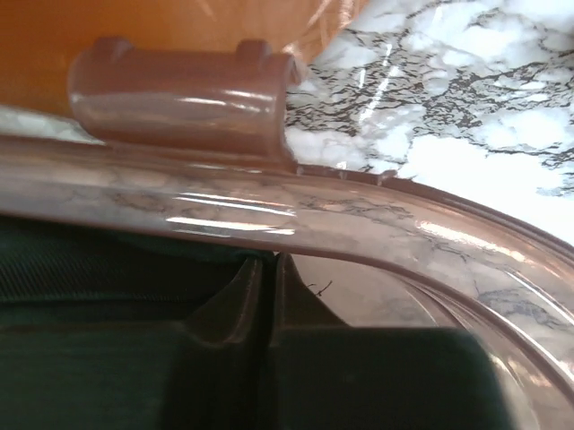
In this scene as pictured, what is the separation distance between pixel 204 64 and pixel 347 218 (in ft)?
0.28

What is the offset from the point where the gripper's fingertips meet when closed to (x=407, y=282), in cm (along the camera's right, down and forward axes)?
(6.1, 1.1, 1.4)

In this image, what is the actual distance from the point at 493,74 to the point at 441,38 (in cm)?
2.9

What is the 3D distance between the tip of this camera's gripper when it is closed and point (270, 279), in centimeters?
3.3

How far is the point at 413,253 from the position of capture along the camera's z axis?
159mm

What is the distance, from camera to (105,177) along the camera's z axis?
136mm

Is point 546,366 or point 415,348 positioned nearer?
point 415,348

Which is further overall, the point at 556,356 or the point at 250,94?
the point at 556,356

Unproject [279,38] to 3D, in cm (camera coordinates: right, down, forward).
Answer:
(-0.5, -8.5, 16.3)

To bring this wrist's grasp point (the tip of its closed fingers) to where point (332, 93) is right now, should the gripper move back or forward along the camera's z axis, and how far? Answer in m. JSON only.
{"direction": "forward", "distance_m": 0.019}

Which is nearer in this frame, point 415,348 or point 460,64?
point 415,348

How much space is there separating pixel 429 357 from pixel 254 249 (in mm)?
121

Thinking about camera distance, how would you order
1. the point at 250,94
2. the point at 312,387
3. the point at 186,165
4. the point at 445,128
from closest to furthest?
1. the point at 312,387
2. the point at 250,94
3. the point at 186,165
4. the point at 445,128

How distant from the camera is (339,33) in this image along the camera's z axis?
0.545 ft

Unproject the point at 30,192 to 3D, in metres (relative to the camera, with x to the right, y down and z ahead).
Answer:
(-0.101, -0.011, 0.136)

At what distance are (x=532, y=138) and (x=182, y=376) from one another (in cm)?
17.3

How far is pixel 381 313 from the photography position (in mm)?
166

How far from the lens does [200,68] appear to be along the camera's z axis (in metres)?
0.11

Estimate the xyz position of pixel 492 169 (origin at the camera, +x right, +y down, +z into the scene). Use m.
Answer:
(0.092, -0.022, 0.157)

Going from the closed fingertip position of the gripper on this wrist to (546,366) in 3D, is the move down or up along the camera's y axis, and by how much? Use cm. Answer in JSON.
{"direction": "down", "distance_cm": 4.7}

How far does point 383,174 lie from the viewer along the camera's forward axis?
165mm

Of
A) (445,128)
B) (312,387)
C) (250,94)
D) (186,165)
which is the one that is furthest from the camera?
(445,128)

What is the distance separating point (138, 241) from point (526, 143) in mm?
177

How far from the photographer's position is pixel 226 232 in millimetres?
144

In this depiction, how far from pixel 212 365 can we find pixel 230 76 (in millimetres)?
91

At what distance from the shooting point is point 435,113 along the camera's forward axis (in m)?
0.16

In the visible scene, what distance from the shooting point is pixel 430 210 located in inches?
6.27
